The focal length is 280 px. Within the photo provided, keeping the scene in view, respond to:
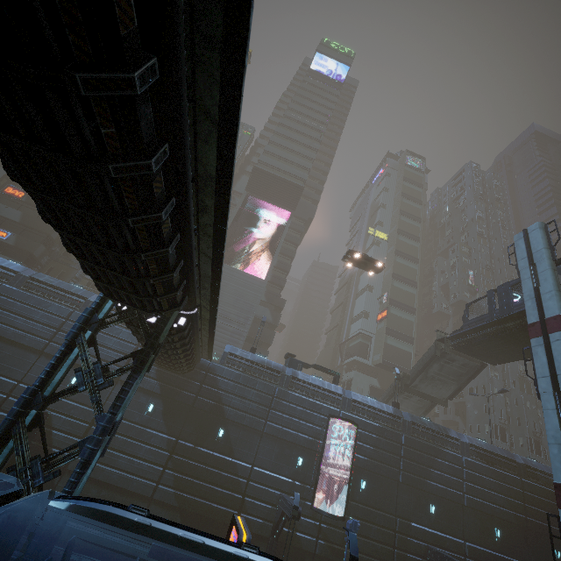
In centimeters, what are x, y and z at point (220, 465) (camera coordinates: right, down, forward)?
(-442, 1363, 2062)

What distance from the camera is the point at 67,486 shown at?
8398 millimetres

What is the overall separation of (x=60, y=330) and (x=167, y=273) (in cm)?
2041

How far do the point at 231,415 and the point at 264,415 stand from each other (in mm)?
2618

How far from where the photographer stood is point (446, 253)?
7000cm

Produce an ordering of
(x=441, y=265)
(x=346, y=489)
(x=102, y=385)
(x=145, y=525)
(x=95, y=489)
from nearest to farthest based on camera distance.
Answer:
(x=145, y=525) → (x=102, y=385) → (x=95, y=489) → (x=346, y=489) → (x=441, y=265)

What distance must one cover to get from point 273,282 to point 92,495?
31.7 metres

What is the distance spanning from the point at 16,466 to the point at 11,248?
36359mm

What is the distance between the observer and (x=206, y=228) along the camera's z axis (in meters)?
8.30

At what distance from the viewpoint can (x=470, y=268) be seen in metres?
59.1

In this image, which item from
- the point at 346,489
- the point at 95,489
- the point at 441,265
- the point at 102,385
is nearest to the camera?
the point at 102,385

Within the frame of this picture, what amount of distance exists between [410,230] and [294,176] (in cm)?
3056

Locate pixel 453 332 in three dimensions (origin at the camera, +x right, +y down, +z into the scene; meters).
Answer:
(16.60, 5.00, 26.89)

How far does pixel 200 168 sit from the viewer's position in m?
6.45

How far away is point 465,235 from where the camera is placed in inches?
2591

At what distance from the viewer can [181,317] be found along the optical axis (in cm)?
1283

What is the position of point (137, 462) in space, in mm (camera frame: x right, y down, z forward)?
(-10011, 12705, 19594)

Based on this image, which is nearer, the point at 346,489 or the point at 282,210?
the point at 346,489

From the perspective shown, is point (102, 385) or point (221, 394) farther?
point (221, 394)

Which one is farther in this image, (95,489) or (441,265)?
(441,265)

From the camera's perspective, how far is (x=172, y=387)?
2227cm

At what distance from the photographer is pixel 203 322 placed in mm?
15883

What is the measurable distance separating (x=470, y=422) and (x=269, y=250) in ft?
163
